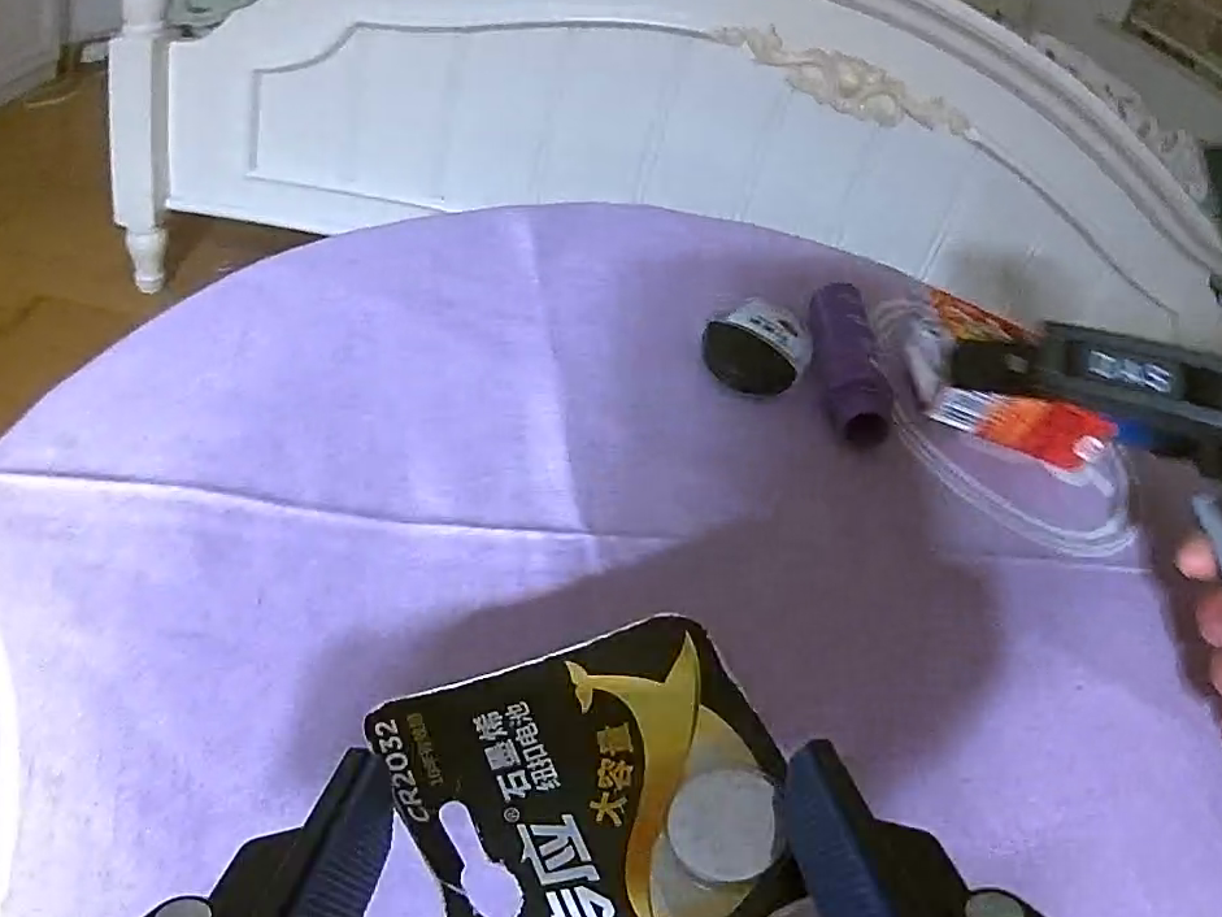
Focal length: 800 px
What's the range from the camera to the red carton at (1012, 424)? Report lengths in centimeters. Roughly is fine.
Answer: 29 cm
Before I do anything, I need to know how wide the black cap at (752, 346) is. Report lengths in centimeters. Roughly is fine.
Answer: 4 cm
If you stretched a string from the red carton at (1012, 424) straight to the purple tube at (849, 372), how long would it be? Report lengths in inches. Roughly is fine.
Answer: 3 in
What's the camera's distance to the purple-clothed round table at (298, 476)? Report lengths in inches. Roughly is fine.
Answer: 8 in
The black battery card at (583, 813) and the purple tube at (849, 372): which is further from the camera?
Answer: the purple tube
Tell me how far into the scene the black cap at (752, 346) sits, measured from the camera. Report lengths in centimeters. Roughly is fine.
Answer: 28 cm
